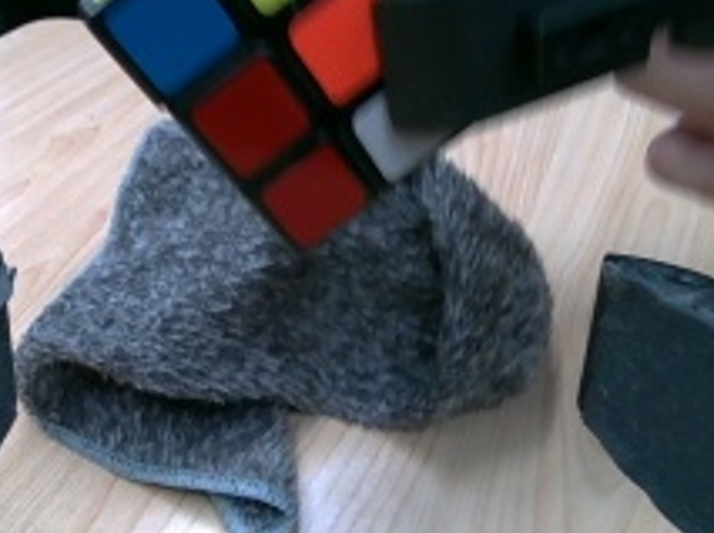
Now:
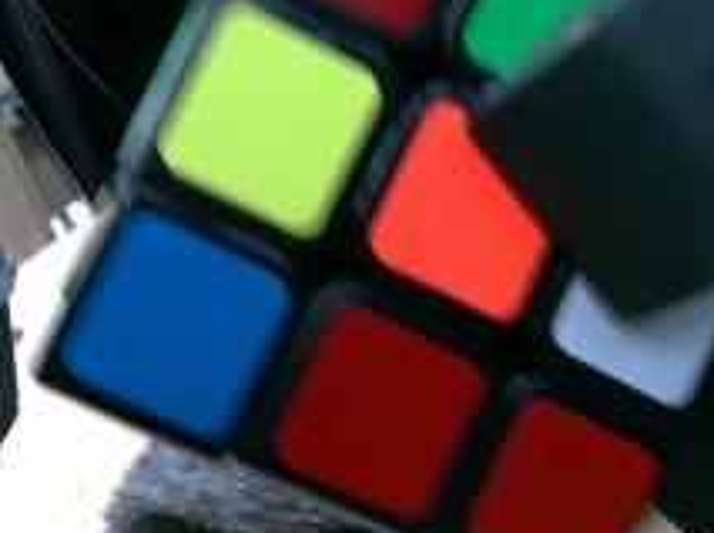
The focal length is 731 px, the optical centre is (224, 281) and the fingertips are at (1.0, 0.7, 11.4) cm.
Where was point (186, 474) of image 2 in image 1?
[104, 330]
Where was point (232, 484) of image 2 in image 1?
[150, 346]
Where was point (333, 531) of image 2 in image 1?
[235, 401]
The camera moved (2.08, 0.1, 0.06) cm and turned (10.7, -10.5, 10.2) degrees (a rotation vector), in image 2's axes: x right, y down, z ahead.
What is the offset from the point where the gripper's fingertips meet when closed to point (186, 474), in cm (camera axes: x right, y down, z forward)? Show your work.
In image 1: (104, 330)
Lens distortion: small
Without the rotation = (104, 330) rotated by (-10.7, 10.5, -10.2) degrees = (260, 478)
Disparity in x = 260 - 186 = 74 px
Pixels from centre = 260 - 224 = 36 px
Depth = (focal length * move right - pixels from centre * move ahead) / disparity = (731 * 2.08 - 36 * 0.06) / 74 = (1520.48 - 2.16) / 74 = 1518.32 / 74 = 20.5 cm
Right of the camera = (x - centre x) * depth / focal length = (186 - 224) * 20.5 / 731 = -1.1 cm
Down from the camera = (y - centre y) * depth / focal length = (474 - 281) * 20.5 / 731 = 5.4 cm
From the fingertips = (right, down, depth) - fingertips = (-1.1, 5.4, 20.5) - (1.0, 0.7, 11.4) = (-2.1, 4.7, 9.1) cm
If I closed now, would that point be between the fingertips? no
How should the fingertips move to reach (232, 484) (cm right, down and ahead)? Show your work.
In image 1: (150, 346)
Lens distortion: small
Without the rotation = (150, 346) rotated by (-10.7, 10.5, -10.2) degrees = (309, 488)
Disparity in x = 309 - 232 = 77 px
Pixels from centre = 309 - 224 = 85 px
Depth = (focal length * move right - pixels from centre * move ahead) / disparity = (731 * 2.08 - 85 * 0.06) / 77 = (1520.48 - 5.1) / 77 = 1515.38 / 77 = 19.7 cm
Right of the camera = (x - centre x) * depth / focal length = (232 - 224) * 19.7 / 731 = 0.2 cm
Down from the camera = (y - centre y) * depth / focal length = (484 - 281) * 19.7 / 731 = 5.5 cm
From the fingertips = (right, down, depth) - fingertips = (0.2, 5.5, 19.7) - (1.0, 0.7, 11.4) = (-0.8, 4.8, 8.3) cm
If I closed now, would that point be between the fingertips? no
